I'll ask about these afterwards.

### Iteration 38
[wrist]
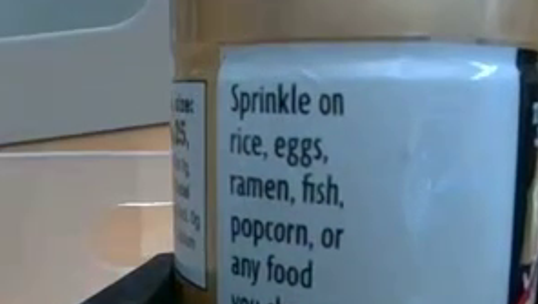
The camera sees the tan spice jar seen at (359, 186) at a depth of 70 mm.

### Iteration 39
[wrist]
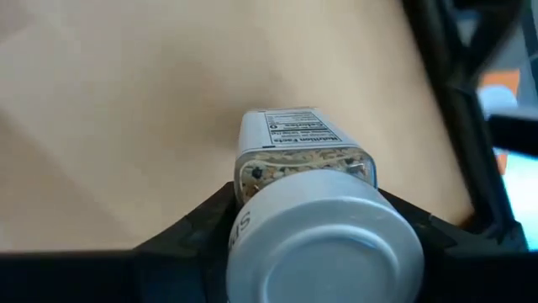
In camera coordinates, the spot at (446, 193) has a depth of 252 mm.
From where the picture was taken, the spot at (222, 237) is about 75 mm away.
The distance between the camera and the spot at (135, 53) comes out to 158 mm.
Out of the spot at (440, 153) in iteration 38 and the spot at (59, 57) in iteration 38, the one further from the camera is the spot at (59, 57) in iteration 38.
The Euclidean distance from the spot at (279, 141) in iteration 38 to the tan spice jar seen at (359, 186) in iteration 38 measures 11 mm.
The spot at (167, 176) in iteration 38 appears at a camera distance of 274 mm.
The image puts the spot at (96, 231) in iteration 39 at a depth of 176 mm.
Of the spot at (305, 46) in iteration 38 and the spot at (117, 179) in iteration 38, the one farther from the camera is the spot at (117, 179) in iteration 38.
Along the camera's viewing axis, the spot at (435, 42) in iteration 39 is 194 mm out.
